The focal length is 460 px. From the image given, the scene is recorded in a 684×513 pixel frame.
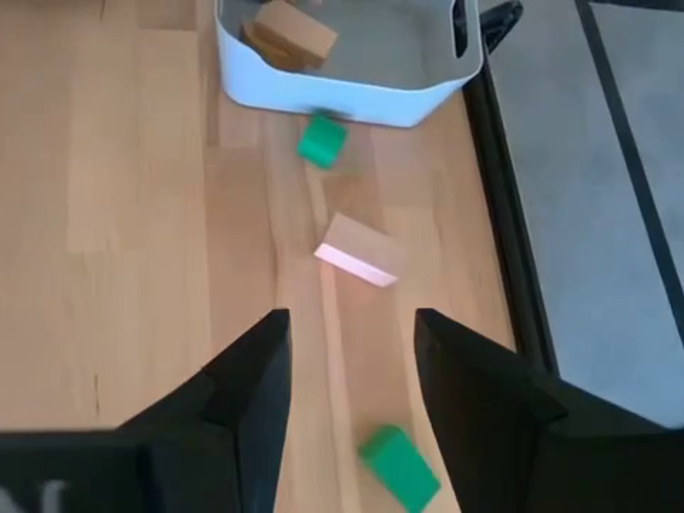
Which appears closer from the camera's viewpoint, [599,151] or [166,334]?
[166,334]

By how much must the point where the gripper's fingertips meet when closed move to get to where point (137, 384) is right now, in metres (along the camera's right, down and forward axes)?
(-0.141, 0.067, 0.189)

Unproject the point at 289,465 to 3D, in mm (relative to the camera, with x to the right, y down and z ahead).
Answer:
(-36, 143, 313)

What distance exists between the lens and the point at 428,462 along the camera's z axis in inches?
13.42

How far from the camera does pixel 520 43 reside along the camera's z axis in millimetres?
1682

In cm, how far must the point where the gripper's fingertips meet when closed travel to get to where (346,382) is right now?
24.1

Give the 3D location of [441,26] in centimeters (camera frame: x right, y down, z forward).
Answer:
(8.5, -20.0, 40.0)

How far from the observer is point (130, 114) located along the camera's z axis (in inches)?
13.58

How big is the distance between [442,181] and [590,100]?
1593 millimetres

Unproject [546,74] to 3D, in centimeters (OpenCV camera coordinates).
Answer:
(72.8, -65.0, 167.1)

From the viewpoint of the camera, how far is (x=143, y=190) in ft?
1.092

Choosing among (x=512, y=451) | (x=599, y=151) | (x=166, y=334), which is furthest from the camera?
(x=599, y=151)

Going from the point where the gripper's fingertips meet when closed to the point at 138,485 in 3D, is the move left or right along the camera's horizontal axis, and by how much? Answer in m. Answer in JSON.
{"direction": "left", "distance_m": 0.020}

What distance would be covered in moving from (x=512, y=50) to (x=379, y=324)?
64.06 inches

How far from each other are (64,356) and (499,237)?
0.347 m

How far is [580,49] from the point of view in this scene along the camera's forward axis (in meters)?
1.751

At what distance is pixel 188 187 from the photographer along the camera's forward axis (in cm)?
34.3

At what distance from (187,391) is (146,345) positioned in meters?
0.269

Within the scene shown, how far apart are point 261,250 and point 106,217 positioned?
0.374ft

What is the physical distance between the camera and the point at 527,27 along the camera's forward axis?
67.51 inches

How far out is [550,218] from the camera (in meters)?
1.499

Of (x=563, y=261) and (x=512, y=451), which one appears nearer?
(x=512, y=451)

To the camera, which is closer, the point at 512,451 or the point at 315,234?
the point at 512,451

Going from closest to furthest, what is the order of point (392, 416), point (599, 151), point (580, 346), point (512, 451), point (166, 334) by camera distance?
point (512, 451) → point (166, 334) → point (392, 416) → point (580, 346) → point (599, 151)

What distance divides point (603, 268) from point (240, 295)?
148.0 centimetres

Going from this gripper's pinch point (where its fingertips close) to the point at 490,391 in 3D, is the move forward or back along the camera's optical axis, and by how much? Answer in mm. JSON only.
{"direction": "back", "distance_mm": 36}

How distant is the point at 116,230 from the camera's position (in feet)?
1.051
